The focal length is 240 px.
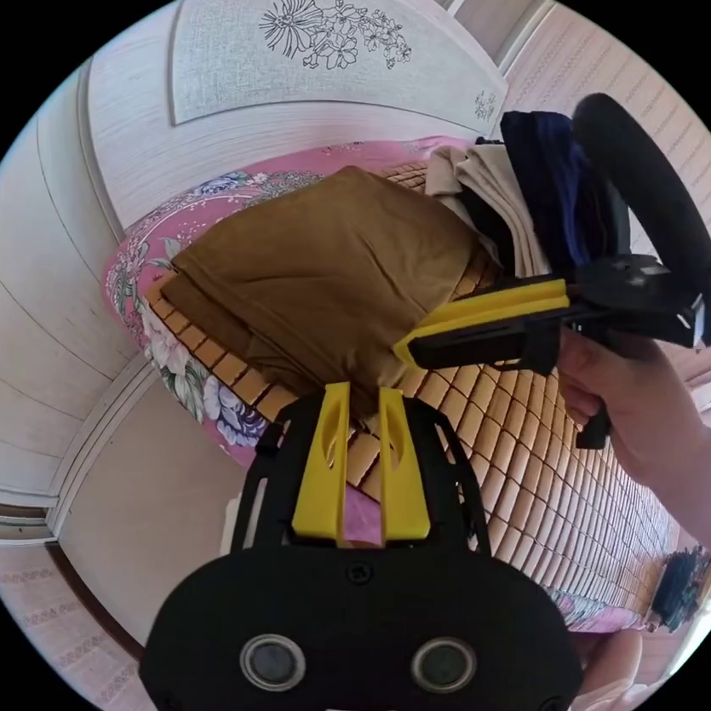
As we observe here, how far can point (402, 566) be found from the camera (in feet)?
0.133

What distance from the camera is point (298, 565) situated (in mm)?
42

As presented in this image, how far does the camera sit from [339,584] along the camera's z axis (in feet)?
0.124

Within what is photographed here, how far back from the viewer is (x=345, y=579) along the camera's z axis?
0.127 feet

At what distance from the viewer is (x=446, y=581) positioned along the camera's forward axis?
0.036 m
